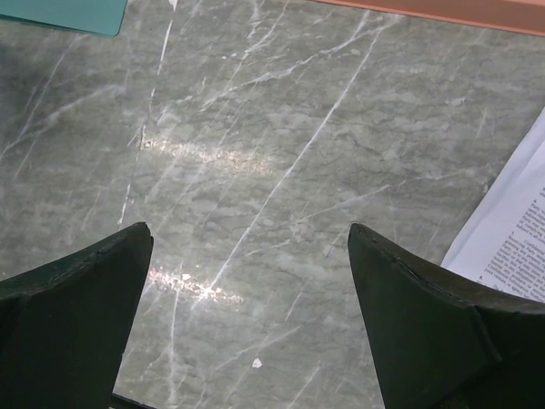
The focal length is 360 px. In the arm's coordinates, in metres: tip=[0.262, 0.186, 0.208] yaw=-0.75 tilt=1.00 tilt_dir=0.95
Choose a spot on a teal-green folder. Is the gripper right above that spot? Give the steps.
Teal-green folder: pixel (76, 1)
Where the gripper would land: (297, 230)
Offset right in the picture ≈ -0.249 m
Offset up in the picture ≈ 0.260 m
Picture right, in the arm's axes = (cos(yaw), sin(yaw)) = (cos(-0.75), sin(-0.75)) = (0.732, -0.682)
Picture up, in the arm's axes = (-sin(yaw), cos(yaw)) = (0.682, 0.732)
Move = offset right * picture right + offset up * picture up = -0.249 * (0.732, -0.682) + 0.260 * (0.682, 0.732) = (-0.005, 0.360) m
New position = tip + move = (0.262, 0.186) + (-0.005, 0.360) = (0.257, 0.546) m
Length of the move = sqrt((-0.005)^2 + 0.360^2) = 0.360 m
Lined up (within 0.02 m)? 0.360 >= 0.02, so no
